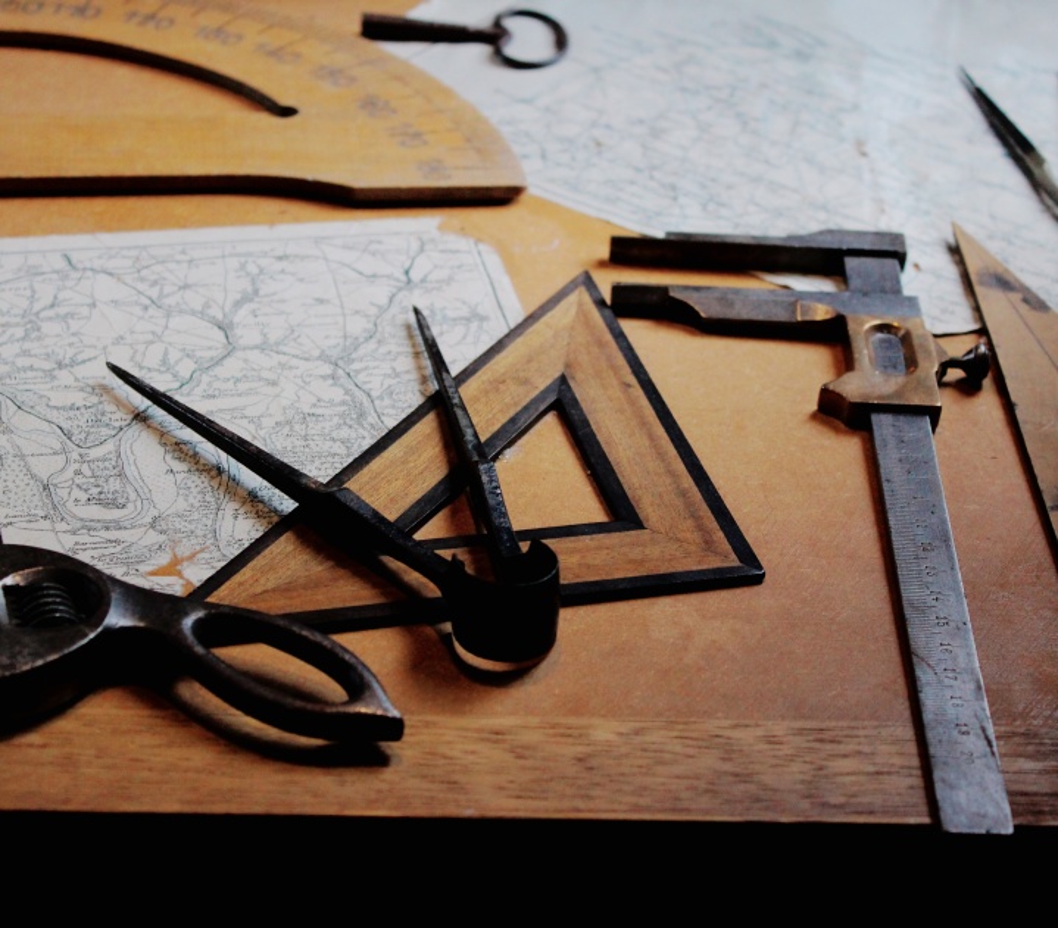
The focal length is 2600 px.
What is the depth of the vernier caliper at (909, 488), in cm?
76.3
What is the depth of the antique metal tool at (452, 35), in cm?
94.7
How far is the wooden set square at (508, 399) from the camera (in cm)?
73.0
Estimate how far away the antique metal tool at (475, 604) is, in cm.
69.0
